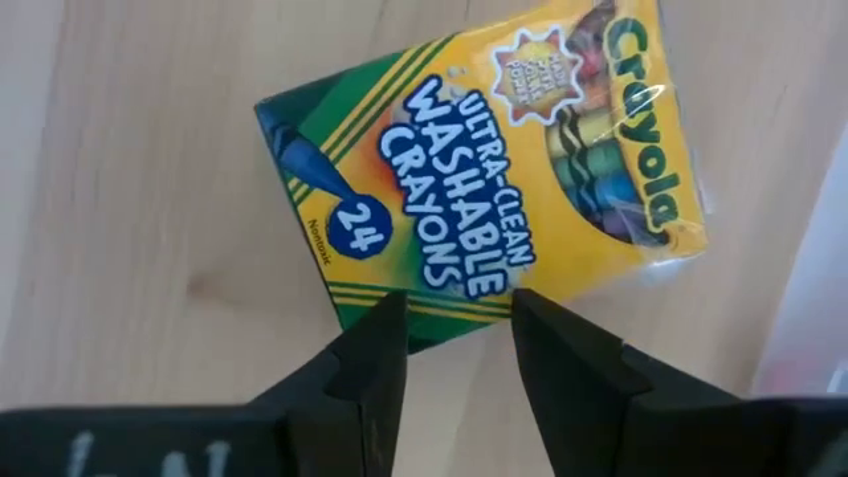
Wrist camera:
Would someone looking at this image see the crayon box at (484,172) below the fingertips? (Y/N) N
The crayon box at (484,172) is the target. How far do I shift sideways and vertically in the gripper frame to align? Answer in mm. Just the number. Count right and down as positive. [6, -33]
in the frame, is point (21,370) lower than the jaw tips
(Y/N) Y
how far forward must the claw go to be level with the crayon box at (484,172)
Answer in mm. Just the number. 13
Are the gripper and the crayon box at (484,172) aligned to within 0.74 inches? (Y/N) N
